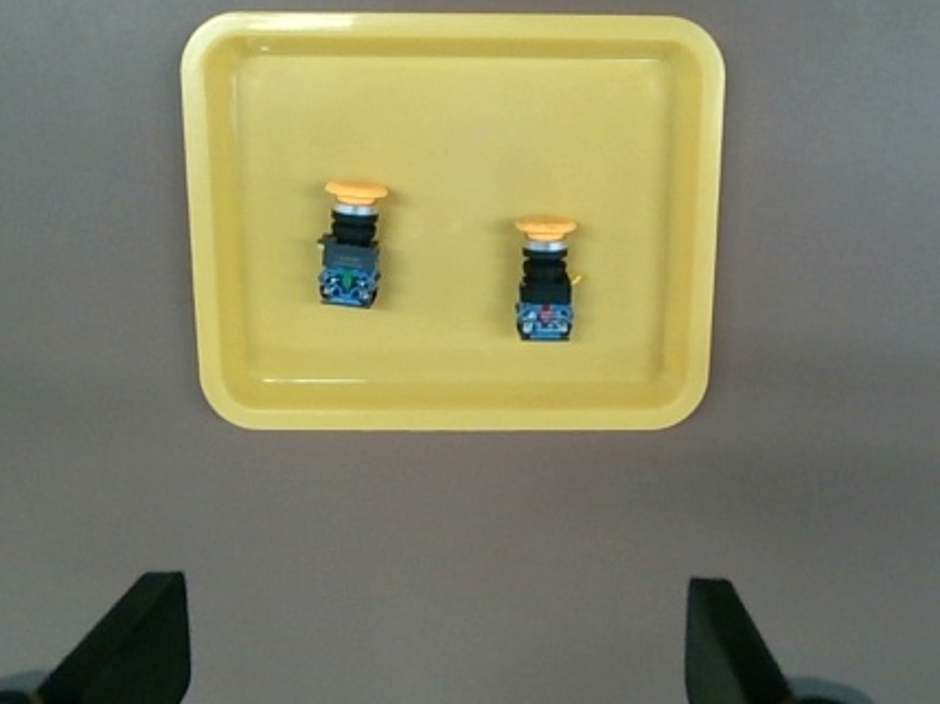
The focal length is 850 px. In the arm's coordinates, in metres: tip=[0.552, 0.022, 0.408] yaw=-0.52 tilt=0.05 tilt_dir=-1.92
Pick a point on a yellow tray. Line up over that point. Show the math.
Yellow tray: pixel (454, 409)
Where the gripper would land: (475, 281)
Gap right in the image ≈ -0.015 m
Gap up in the image ≈ -0.084 m
Image right, in the arm's axes = (cos(yaw), sin(yaw)) = (cos(-0.52), sin(-0.52)) = (0.868, -0.497)
Image up, in the arm's axes = (-sin(yaw), cos(yaw)) = (0.497, 0.868)
Move = gap right × image right + gap up × image up = -0.015 × (0.868, -0.497) + (-0.084) × (0.497, 0.868) = (-0.055, -0.065) m
Goal = tip + move = (0.552, 0.022) + (-0.055, -0.065) = (0.497, -0.043) m
Distance to move = √((-0.055)² + (-0.065)²) = 0.085 m
Lined up already (within 0.02 m)? 0.085 ≥ 0.02, so no
